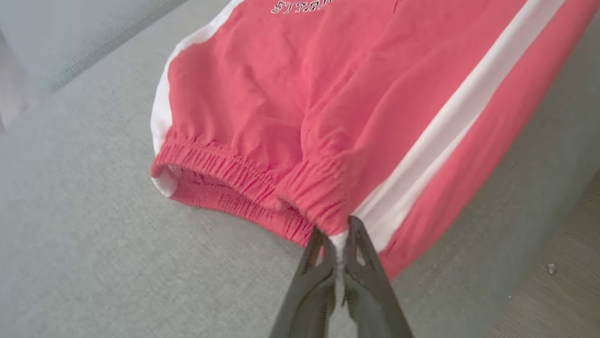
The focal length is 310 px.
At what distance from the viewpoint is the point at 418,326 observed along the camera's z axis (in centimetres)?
16.7

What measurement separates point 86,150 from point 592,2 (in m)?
0.393

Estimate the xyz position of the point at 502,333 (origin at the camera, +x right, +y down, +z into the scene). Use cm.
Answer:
(29.3, 23.8, 39.9)

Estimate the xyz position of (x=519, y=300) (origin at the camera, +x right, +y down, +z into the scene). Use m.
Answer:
(0.330, 0.198, 0.416)

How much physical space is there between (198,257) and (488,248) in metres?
0.185

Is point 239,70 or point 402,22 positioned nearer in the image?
point 402,22

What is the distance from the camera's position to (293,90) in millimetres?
218

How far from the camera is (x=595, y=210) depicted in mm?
454

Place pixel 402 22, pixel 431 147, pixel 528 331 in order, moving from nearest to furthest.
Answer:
1. pixel 431 147
2. pixel 402 22
3. pixel 528 331

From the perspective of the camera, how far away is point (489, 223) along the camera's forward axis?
186 mm

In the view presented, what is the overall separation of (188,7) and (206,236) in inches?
13.20

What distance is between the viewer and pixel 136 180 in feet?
0.830

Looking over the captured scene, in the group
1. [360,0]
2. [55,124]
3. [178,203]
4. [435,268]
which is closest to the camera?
[435,268]

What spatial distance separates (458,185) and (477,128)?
2.9 centimetres

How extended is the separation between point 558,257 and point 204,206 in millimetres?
529

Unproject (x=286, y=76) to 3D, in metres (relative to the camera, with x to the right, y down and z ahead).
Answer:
(-0.009, -0.065, 0.229)

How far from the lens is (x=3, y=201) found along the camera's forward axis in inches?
11.84

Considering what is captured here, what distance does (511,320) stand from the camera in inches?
15.91

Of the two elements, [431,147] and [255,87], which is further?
[255,87]

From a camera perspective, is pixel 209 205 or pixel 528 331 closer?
pixel 209 205

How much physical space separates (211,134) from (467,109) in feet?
0.464

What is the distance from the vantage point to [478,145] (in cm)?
12.8

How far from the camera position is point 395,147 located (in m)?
0.137
